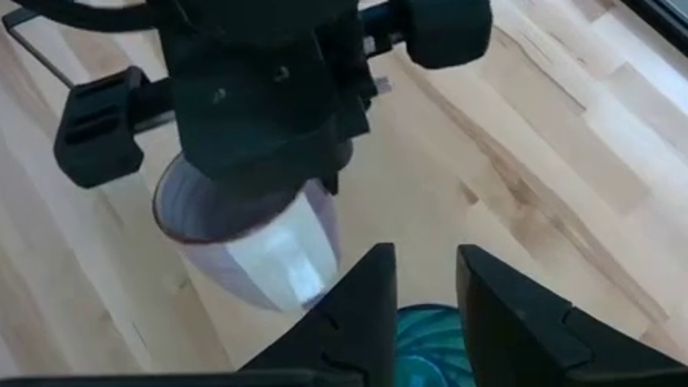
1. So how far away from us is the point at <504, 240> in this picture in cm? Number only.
43.4
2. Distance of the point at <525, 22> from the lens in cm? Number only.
50.7
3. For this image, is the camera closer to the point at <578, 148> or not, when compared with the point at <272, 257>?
no
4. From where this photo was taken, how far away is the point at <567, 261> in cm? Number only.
42.4
